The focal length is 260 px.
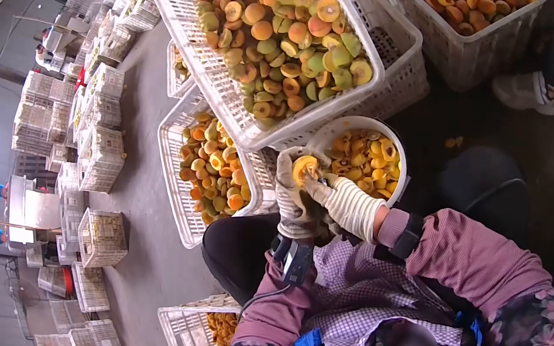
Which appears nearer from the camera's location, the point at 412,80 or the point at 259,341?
the point at 259,341

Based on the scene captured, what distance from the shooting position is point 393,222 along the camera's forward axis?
298 millimetres

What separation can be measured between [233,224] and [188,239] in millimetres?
367

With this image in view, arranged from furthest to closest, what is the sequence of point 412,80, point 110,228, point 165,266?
point 110,228, point 165,266, point 412,80

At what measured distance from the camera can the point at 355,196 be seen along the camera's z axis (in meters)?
0.33

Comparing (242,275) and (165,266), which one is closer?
(242,275)

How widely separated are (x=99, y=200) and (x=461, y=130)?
2806 mm

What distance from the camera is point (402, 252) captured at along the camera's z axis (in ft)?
0.96

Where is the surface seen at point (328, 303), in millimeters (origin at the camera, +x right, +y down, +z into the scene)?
(91, 245, 431)

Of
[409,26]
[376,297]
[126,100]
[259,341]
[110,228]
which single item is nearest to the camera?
[259,341]

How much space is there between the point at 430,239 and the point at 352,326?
0.18 m

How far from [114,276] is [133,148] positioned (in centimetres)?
111.4

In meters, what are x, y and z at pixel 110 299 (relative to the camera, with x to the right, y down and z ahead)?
(-1.627, 1.263, 1.898)

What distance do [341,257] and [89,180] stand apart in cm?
212.4

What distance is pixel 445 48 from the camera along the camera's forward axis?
1.654 ft

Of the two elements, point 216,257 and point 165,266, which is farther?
point 165,266

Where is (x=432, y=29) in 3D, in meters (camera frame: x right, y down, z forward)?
(0.396, -0.362, 0.498)

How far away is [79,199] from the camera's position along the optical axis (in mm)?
2493

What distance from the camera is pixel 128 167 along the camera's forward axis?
5.817 ft

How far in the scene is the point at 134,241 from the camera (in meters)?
1.51

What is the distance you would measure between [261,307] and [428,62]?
0.85 m

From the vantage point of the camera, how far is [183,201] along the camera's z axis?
0.89 meters

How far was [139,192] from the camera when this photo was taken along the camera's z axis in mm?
1556
